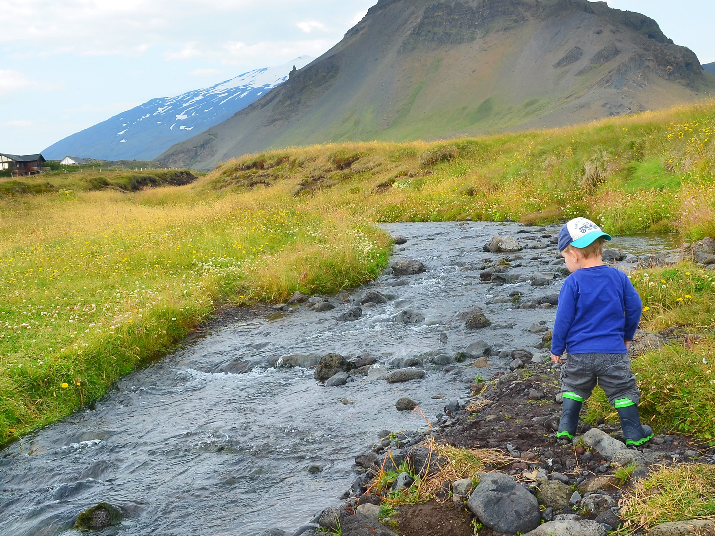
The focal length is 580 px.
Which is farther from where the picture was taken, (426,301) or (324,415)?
(426,301)

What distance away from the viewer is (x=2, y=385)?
8929 mm

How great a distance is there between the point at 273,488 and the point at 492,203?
24683 mm

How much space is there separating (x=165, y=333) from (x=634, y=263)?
10.8 meters

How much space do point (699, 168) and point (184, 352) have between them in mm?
19327

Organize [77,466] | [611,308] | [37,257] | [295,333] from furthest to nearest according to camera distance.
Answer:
[37,257], [295,333], [77,466], [611,308]

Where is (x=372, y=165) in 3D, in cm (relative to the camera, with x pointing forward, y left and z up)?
(4787, -122, 852)

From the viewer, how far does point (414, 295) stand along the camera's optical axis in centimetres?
1477

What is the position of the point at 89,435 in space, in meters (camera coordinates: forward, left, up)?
(8.34, 3.73, -2.33)

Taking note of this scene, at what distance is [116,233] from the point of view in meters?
22.6

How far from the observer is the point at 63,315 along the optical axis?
495 inches

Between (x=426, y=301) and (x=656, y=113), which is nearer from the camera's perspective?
(x=426, y=301)

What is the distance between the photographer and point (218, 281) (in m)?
16.1

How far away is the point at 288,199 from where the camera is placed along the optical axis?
38.0 metres

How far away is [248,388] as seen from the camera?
31.9ft

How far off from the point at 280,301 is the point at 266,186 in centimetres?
3810

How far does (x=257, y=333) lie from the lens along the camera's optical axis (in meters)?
12.8

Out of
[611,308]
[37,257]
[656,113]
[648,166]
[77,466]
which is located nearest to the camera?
[611,308]

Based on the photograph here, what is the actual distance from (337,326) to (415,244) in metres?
10.8

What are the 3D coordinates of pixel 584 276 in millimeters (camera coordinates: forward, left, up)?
(6016, -2371, -87)

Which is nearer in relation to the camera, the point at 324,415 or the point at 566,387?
the point at 566,387

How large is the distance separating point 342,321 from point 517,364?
207 inches

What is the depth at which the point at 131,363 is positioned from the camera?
36.2 feet
